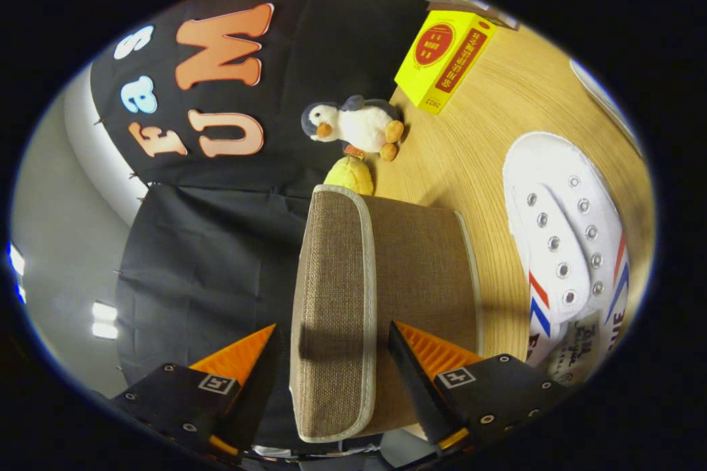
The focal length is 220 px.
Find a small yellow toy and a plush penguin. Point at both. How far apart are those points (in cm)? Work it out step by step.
Small yellow toy: at (350, 175), depth ≈ 49.4 cm
Plush penguin: at (358, 125), depth ≈ 38.7 cm
Offset across the image ≈ 8.9 cm
Depth offset = 49.4 − 38.7 = 10.7 cm
Distance = √(offset across the image² + depth offset²) = √(8.9² + 10.7²) = 13.9 cm
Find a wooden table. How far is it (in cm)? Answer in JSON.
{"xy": [487, 139], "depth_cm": 18.3}
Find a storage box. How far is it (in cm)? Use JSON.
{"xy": [426, 274], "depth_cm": 18.3}
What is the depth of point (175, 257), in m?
0.958
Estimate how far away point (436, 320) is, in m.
0.164
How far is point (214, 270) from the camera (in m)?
0.980
